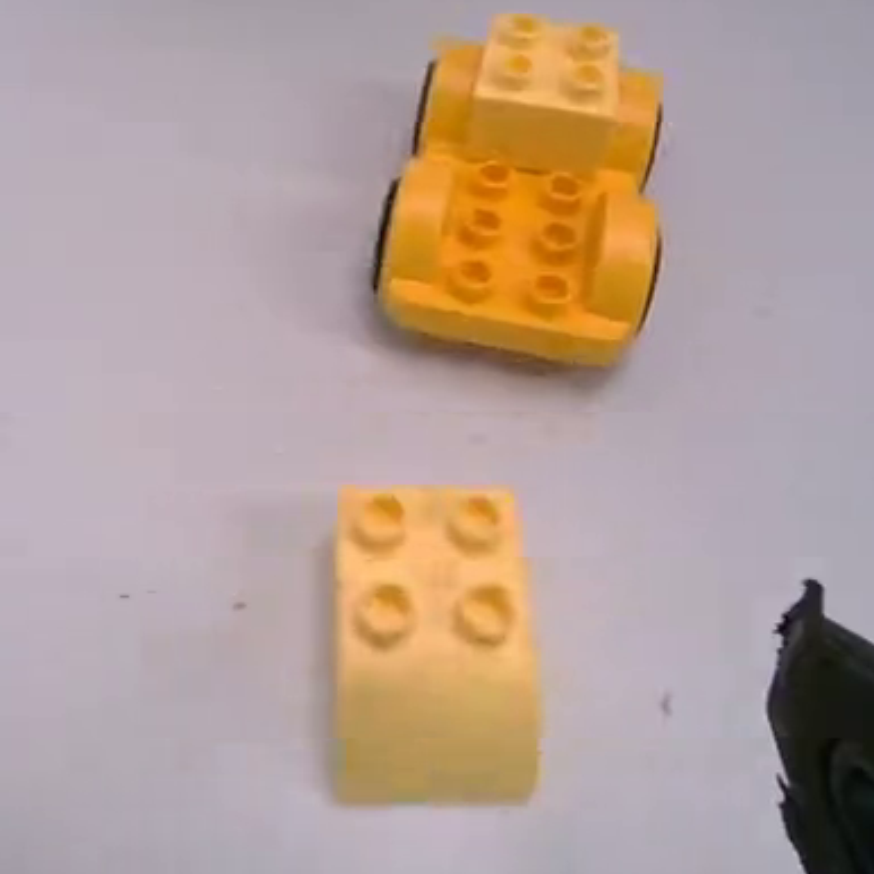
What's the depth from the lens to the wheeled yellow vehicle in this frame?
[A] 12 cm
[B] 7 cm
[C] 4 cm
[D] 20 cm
D
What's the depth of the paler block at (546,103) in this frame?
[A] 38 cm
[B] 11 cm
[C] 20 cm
C
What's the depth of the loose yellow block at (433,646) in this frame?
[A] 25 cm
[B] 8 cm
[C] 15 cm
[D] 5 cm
C
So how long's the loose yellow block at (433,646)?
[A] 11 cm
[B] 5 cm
B
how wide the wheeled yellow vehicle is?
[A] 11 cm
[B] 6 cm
B
